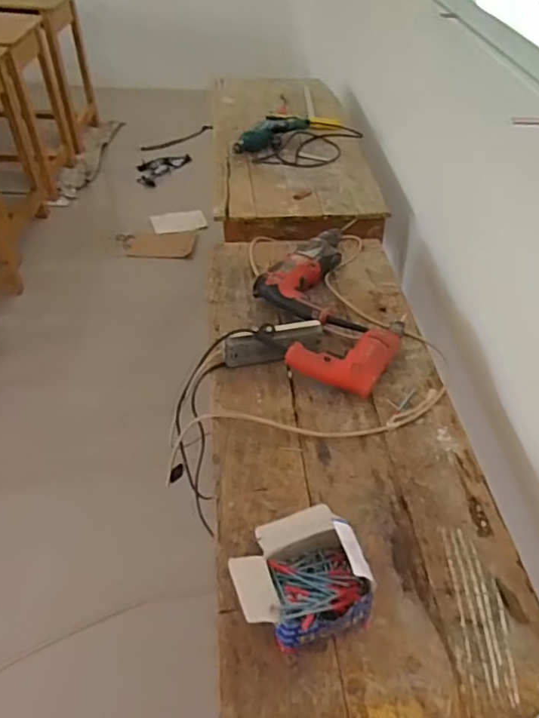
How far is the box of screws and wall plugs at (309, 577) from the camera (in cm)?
73.8
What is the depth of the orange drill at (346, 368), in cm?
112.8
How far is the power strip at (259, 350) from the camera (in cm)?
107.9
